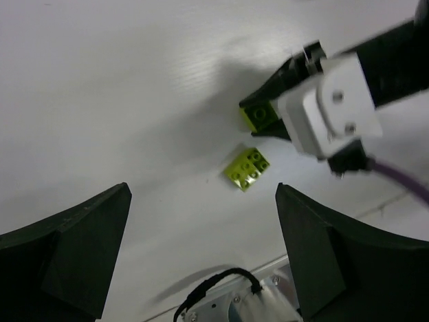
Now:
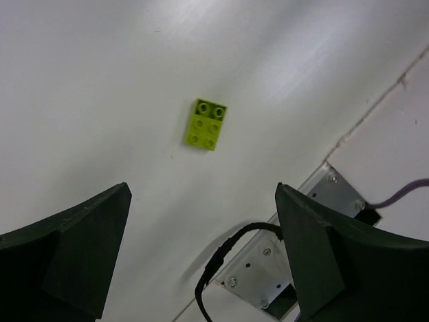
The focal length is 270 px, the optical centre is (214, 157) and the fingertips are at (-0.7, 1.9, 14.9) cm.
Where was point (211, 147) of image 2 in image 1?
[244, 188]
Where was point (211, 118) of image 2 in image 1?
[255, 166]
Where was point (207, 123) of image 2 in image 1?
[252, 169]
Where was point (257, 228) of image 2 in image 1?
[241, 273]
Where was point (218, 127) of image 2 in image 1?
[258, 176]
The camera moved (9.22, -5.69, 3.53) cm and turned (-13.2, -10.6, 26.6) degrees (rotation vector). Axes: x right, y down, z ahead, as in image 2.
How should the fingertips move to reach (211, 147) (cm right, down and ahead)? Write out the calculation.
In image 1: (244, 188)
Lens distortion: small
Corrected for the turn = (244, 188) rotated by (13.2, 10.6, -26.6) degrees = (292, 98)
Disparity in x = 292 - 211 = 81 px
Pixels from centre = 292 - 214 = 78 px
Depth = (focal length * move right - pixels from centre * move ahead) / disparity = (270 * 9.22 - 78 * 3.53) / 81 = (2489.4 - 275.34) / 81 = 2214.06 / 81 = 27.3 cm
Right of the camera = (x - centre x) * depth / focal length = (211 - 214) * 27.3 / 270 = -0.3 cm
Down from the camera = (y - centre y) * depth / focal length = (147 - 157) * 27.3 / 270 = -1.0 cm
Offset = (right, down, depth) - fingertips = (-0.3, -1.0, 27.3) - (-0.7, 1.9, 14.9) = (0.4, -2.9, 12.4) cm
Is that point where the fingertips would close? no
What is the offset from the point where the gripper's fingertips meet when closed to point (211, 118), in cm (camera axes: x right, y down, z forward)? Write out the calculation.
In image 1: (255, 166)
Lens distortion: small
Corrected for the turn = (255, 166) rotated by (13.2, 10.6, -26.6) degrees = (293, 71)
Disparity in x = 293 - 211 = 82 px
Pixels from centre = 293 - 214 = 79 px
Depth = (focal length * move right - pixels from centre * move ahead) / disparity = (270 * 9.22 - 79 * 3.53) / 82 = (2489.4 - 278.87) / 82 = 2210.53 / 82 = 27.0 cm
Right of the camera = (x - centre x) * depth / focal length = (211 - 214) * 27.0 / 270 = -0.3 cm
Down from the camera = (y - centre y) * depth / focal length = (118 - 157) * 27.0 / 270 = -3.9 cm
Offset = (right, down, depth) - fingertips = (-0.3, -3.9, 27.0) - (-0.7, 1.9, 14.9) = (0.4, -5.8, 12.1) cm
Is that point where the fingertips would close? no
